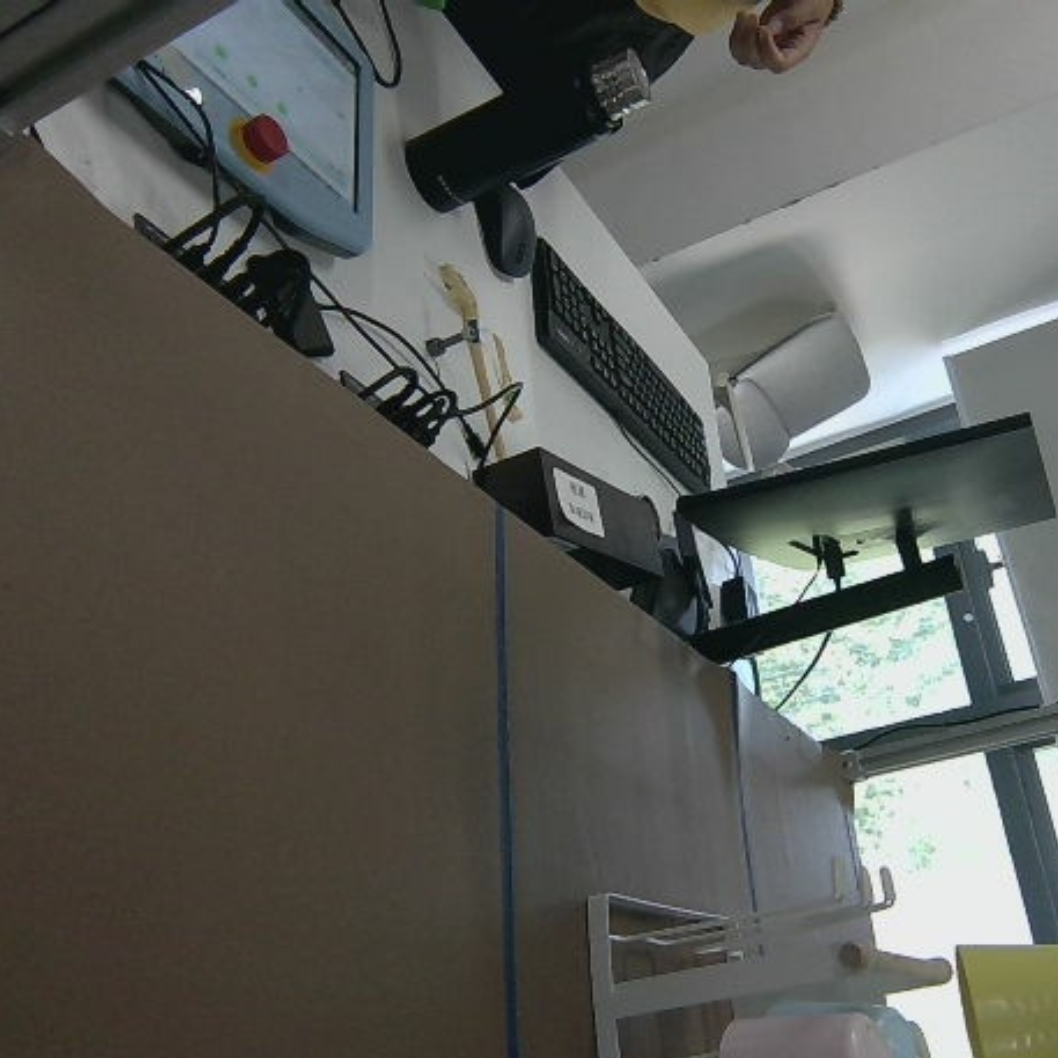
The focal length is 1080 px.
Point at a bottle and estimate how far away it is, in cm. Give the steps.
Location: (522, 133)
Edge pixels: (415, 184), (645, 75)
Apparent span = sqrt((645 - 415)^2 + (184 - 75)^2) = 255 px
Actual span ≈ 23.1 cm
Distance = focal length * actual span / apparent span = 1080 * 23.1 / 255 = 97.8 cm
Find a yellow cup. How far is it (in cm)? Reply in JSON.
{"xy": [1049, 1042], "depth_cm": 51.9}
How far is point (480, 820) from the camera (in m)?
0.610
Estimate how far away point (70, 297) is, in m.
0.445
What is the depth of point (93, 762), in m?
0.394
